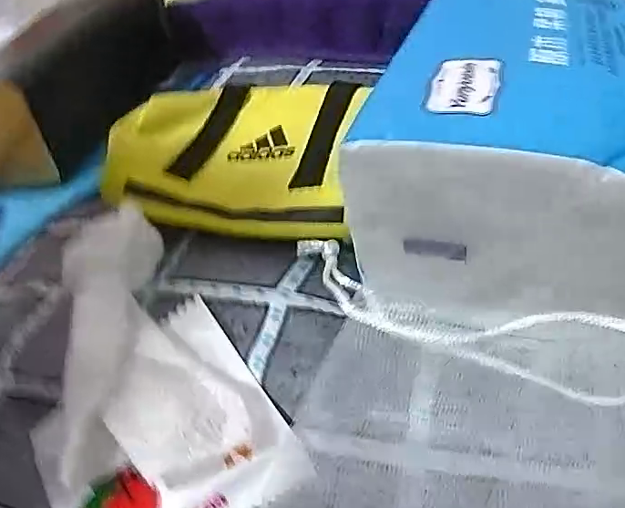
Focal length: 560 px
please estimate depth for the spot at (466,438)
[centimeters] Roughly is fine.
roughly 12 cm
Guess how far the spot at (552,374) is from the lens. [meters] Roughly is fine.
roughly 0.13 m
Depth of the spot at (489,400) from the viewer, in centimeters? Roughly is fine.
roughly 12 cm
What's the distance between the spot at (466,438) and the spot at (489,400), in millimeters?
roughly 11 mm
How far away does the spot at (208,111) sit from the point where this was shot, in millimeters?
roughly 221 mm
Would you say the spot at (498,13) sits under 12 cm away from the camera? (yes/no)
no
